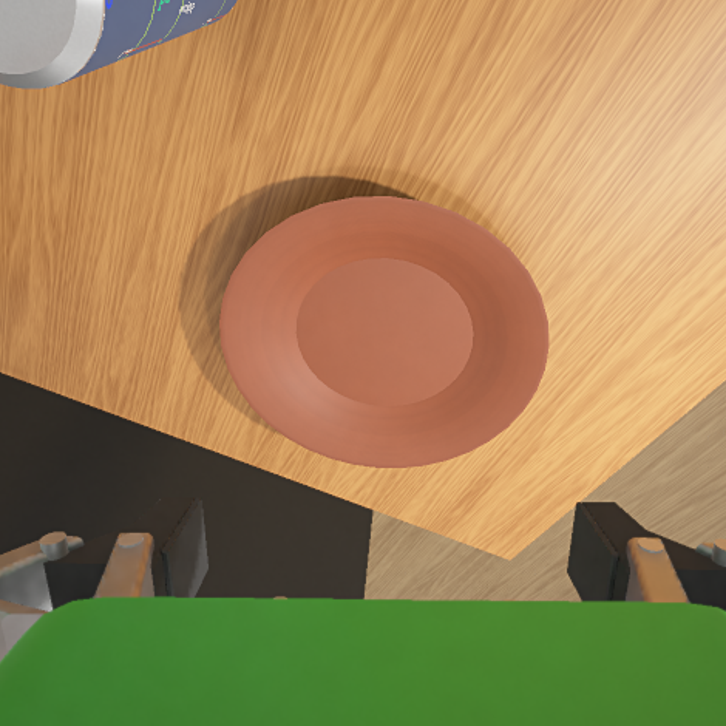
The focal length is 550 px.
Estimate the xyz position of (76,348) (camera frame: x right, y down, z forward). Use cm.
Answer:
(-18.7, -0.9, 36.7)

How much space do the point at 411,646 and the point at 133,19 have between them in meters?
0.164

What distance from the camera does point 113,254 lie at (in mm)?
322

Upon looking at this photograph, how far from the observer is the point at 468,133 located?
26.3cm

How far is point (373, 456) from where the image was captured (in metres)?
0.373

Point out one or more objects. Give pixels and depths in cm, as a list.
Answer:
- plate (383, 332): 33.0 cm

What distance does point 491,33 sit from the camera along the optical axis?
23.9 centimetres

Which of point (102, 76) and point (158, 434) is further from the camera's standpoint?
point (158, 434)

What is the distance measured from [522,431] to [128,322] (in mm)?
267

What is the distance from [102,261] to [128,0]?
0.675 ft

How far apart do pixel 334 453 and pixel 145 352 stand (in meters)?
0.140

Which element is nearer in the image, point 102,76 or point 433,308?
point 102,76

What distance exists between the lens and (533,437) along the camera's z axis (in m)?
0.375

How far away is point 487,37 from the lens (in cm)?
24.0

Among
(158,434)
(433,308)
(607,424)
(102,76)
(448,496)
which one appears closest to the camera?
(102,76)

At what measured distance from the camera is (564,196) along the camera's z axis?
0.905 ft

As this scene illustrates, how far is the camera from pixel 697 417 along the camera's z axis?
4.810 ft

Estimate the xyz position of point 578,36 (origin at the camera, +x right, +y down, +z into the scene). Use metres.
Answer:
(0.091, -0.137, 0.236)
